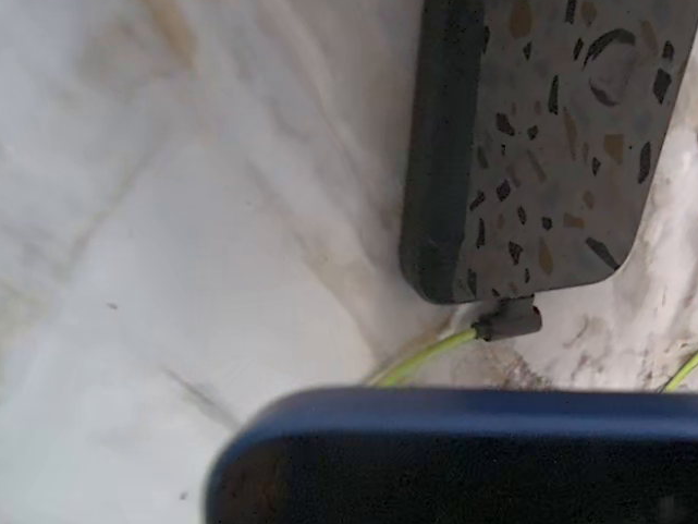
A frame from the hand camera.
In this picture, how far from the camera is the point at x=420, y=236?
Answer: 175 millimetres
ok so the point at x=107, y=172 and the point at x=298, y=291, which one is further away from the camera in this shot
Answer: The point at x=298, y=291
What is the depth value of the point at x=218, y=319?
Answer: 170 millimetres
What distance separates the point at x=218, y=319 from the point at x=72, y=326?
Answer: 25 millimetres
